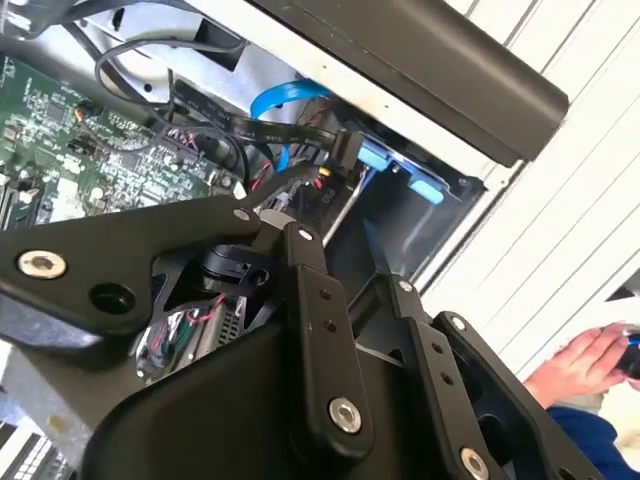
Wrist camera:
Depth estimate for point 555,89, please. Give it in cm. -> Around 16.1 cm
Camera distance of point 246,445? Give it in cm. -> Around 6.1 cm
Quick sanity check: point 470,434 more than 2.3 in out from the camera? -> Yes
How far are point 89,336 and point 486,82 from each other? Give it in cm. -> Around 15.6 cm
